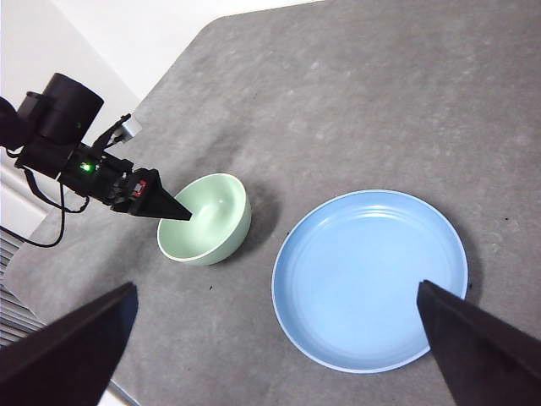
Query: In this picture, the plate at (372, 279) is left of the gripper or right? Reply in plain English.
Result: The lateral correction needed for the plate is to the right.
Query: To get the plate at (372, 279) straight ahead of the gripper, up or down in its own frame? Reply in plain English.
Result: To aim directly at the plate at (372, 279), the end effector must shift, in its own frame, down.
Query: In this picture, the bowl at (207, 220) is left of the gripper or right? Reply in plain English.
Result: The lateral correction needed for the bowl is to the left.
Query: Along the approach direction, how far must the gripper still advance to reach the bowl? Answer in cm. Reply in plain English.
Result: The approach depth from the fingertips to the bowl is about 39.6cm.
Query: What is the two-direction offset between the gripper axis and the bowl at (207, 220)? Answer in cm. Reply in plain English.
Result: To line the gripper up with the bowl at (207, 220) in its own frame, it should move 10.0cm to the left and 15.0cm down.
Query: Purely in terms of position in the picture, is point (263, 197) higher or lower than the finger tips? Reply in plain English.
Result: Point (263, 197) is higher in the picture.
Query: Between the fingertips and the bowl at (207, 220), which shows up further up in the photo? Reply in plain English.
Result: The bowl at (207, 220) is further up in the photo.
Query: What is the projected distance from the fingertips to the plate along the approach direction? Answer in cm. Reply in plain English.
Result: In the pointing direction, the distance still to close between the jaws and the plate is 24.1cm.
